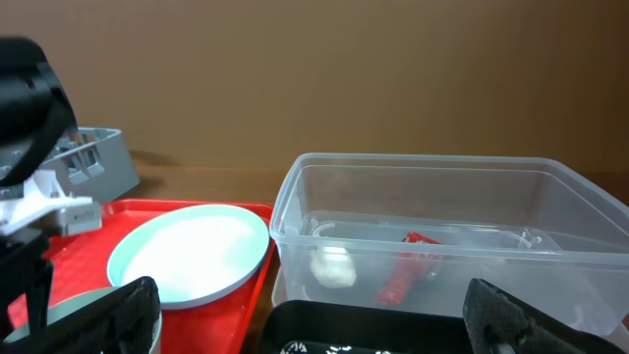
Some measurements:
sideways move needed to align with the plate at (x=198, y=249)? 14.5 cm left, roughly.
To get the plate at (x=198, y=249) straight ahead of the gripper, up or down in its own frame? The gripper should go down.
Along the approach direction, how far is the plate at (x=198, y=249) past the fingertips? 25.3 cm forward.
